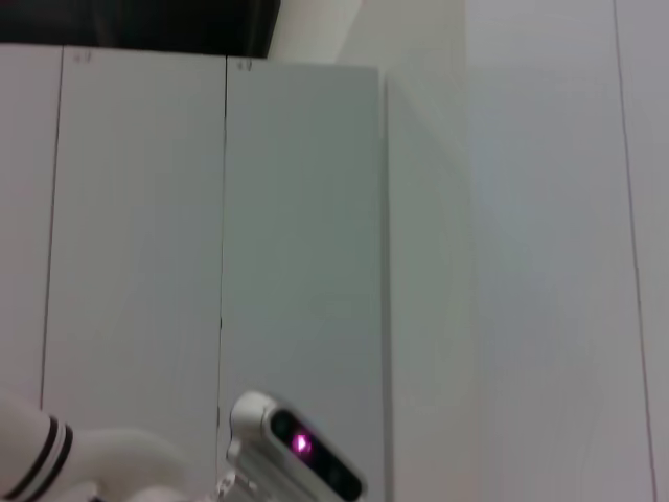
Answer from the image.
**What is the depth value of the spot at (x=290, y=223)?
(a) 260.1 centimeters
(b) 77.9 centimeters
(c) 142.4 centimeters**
c

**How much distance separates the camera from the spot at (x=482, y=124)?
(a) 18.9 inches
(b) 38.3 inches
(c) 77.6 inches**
b

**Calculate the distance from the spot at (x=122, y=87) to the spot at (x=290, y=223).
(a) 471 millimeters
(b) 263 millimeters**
a

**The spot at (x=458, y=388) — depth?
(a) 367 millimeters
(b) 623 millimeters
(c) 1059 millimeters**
c

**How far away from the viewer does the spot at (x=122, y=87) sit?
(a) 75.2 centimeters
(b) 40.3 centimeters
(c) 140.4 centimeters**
c

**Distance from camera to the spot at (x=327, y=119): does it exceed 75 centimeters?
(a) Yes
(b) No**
a

